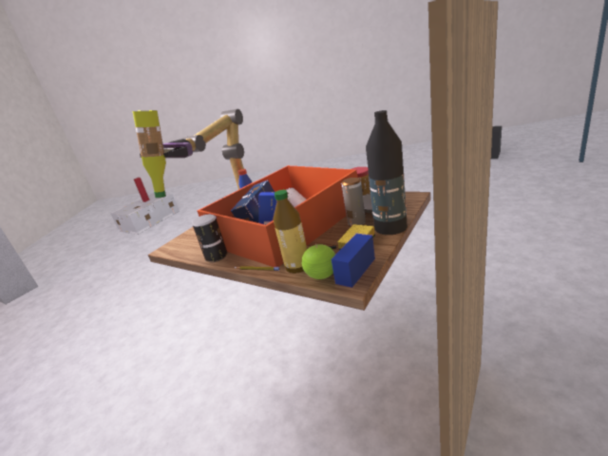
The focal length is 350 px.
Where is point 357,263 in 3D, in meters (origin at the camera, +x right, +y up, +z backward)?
(0.117, -0.078, -0.760)

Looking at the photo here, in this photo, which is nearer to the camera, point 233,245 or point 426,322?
point 233,245

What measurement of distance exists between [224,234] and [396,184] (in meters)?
0.483

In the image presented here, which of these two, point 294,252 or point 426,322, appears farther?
point 426,322

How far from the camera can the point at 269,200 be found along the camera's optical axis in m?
0.905

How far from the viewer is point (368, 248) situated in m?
0.795

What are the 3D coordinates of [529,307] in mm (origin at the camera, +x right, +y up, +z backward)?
(1017, -357, -1566)

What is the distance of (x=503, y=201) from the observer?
8.171 feet

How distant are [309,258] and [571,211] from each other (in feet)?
7.307

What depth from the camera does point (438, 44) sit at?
0.425m

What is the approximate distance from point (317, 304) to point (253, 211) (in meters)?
0.987

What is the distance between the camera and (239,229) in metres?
0.911

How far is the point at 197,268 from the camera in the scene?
98.5 cm

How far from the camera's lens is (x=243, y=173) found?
3.955 ft

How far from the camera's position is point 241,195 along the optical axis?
113.0cm

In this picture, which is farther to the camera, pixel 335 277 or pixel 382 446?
pixel 382 446

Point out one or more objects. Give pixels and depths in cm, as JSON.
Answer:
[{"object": "bottle", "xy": [289, 233], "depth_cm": 79.5}, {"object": "block", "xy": [353, 259], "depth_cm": 74.3}, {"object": "can", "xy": [210, 237], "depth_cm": 93.6}]

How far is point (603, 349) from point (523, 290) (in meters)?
0.397
